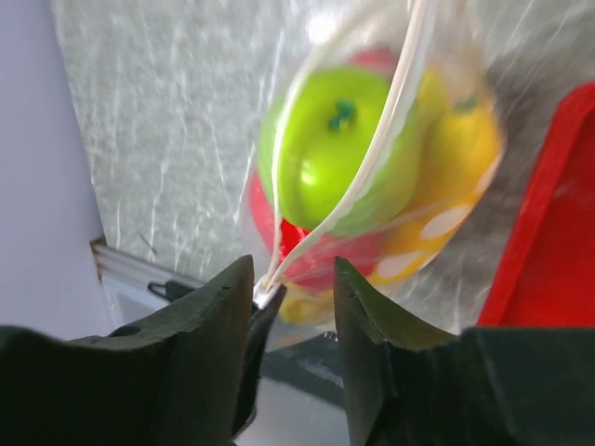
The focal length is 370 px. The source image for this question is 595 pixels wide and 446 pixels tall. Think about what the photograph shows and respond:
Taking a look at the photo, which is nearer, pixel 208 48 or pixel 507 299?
pixel 507 299

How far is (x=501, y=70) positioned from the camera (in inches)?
10.90

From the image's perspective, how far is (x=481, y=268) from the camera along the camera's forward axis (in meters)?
0.339

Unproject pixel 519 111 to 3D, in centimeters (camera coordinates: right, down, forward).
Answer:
(16.6, -8.6, 28.0)

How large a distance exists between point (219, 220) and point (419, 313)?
0.276m

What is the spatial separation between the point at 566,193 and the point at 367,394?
29.6 cm

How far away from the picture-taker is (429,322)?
38.7cm

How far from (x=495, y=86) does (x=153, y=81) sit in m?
0.389

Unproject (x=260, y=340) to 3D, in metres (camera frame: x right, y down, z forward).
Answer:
(-0.023, 0.063, 0.192)

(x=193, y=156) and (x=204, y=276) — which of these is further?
(x=204, y=276)

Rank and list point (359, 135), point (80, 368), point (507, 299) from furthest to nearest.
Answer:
point (507, 299) → point (359, 135) → point (80, 368)

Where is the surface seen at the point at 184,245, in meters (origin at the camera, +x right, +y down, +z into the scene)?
(-0.181, 0.037, 0.548)

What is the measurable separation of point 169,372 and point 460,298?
1.157 ft

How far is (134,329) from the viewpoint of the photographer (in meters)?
0.076

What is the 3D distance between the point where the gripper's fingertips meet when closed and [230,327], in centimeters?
5.1

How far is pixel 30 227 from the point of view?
575 millimetres

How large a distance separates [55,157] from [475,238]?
62.5 cm

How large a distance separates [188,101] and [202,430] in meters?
0.426

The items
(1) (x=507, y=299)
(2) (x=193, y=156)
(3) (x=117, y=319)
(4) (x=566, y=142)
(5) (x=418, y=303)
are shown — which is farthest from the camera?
(3) (x=117, y=319)

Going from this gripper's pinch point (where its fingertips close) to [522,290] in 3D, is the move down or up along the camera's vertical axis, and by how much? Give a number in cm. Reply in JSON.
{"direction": "down", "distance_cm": 4.4}

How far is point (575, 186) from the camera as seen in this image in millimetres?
276

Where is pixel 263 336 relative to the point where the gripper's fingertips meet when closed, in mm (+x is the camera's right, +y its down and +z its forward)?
(-17, 43, 44)

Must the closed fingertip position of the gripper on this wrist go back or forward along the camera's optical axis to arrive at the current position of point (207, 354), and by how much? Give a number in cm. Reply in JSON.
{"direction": "back", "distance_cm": 6.8}

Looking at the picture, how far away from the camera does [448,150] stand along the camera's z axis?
0.613 ft

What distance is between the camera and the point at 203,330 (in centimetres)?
7.9

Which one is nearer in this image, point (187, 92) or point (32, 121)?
point (187, 92)

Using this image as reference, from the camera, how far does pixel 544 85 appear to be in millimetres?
267
